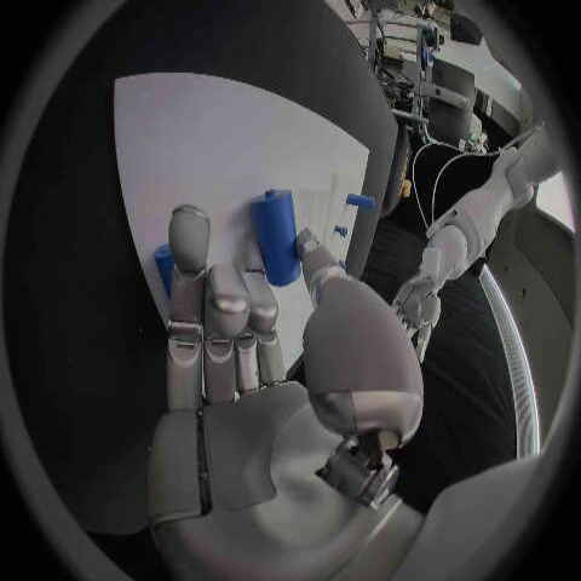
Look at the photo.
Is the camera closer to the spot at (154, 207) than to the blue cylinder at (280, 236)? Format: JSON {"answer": true}
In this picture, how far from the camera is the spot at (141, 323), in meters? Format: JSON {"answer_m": 0.088}
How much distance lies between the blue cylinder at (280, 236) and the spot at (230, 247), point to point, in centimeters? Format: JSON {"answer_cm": 4.2}
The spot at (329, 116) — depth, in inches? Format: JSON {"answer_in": 5.9}
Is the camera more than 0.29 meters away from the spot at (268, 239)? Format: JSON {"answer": false}
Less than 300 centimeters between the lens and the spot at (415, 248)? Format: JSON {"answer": true}
